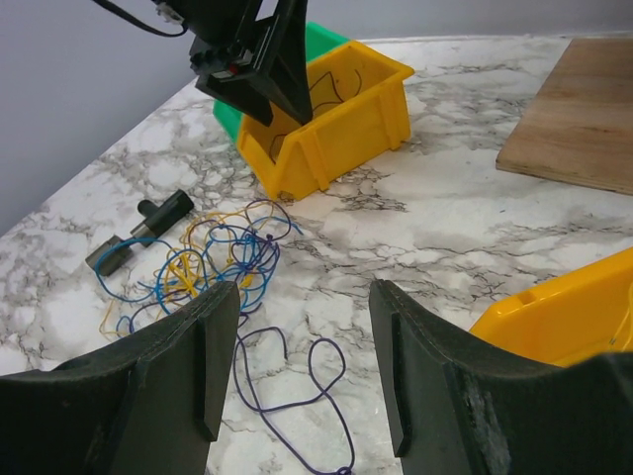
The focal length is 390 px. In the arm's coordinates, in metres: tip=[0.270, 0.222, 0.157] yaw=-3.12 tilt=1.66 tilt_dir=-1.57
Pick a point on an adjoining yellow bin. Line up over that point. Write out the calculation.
Adjoining yellow bin: at (359, 123)
Going straight down, the gripper lands at: (375, 423)
Gap right in the picture ≈ 0.026 m (measured in the arm's xy plane; from this camera angle, the point appears left of the landing spot)
Gap up in the picture ≈ 0.261 m
Picture right, in the arm's axes = (cos(yaw), sin(yaw)) = (cos(-3.12), sin(-3.12)) = (-1.000, -0.022)
Picture up, in the arm's axes = (-sin(yaw), cos(yaw)) = (0.022, -1.000)
Move = gap right * picture right + gap up * picture up = 0.026 * (-1.000, -0.022) + 0.261 * (0.022, -1.000) = (-0.020, -0.262) m
Target = tip + move = (0.270, 0.222) + (-0.020, -0.262) = (0.250, -0.040) m
Distance to move = sqrt((-0.020)^2 + (-0.262)^2) = 0.263 m
Lined up already (within 0.02 m)? 0.263 >= 0.02, so no
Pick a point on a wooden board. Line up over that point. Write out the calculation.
Wooden board: at (572, 138)
Going straight down, the gripper lands at: (375, 423)
Gap right in the picture ≈ 0.205 m
Gap up in the picture ≈ 0.211 m
Picture right, in the arm's axes = (cos(yaw), sin(yaw)) = (cos(-3.12), sin(-3.12)) = (-1.000, -0.022)
Picture up, in the arm's axes = (-sin(yaw), cos(yaw)) = (0.022, -1.000)
Move = gap right * picture right + gap up * picture up = 0.205 * (-1.000, -0.022) + 0.211 * (0.022, -1.000) = (-0.200, -0.216) m
Target = tip + move = (0.270, 0.222) + (-0.200, -0.216) = (0.070, 0.006) m
Distance to move = sqrt((-0.200)^2 + (-0.216)^2) = 0.294 m
Lined up already (within 0.02 m)? 0.294 >= 0.02, so no
